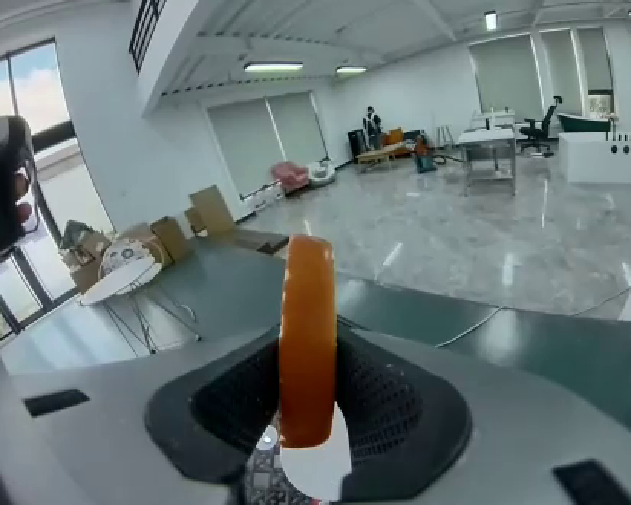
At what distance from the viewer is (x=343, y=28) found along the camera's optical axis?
261.8 cm

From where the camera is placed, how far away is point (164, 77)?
2.035 meters

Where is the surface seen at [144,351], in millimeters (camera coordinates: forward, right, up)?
(1528, -1313, -816)

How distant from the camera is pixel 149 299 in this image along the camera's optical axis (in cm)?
226.2

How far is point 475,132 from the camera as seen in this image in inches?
103.64

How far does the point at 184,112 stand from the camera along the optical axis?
3492mm

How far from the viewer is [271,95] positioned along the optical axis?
4.878m

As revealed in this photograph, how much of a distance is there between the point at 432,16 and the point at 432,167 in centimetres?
277.3

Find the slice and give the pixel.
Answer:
[310, 329]

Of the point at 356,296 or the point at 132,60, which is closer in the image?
the point at 356,296

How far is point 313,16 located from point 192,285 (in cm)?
365.3

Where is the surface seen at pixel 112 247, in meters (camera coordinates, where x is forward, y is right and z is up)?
(1.592, -1.721, -0.011)

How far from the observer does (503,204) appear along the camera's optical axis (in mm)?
2363

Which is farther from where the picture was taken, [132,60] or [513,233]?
[132,60]

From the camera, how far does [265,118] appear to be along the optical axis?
4931mm

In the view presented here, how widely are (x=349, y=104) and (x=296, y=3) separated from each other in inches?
198.78

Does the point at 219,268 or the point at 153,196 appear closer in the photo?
the point at 219,268

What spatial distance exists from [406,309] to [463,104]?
19.651 feet
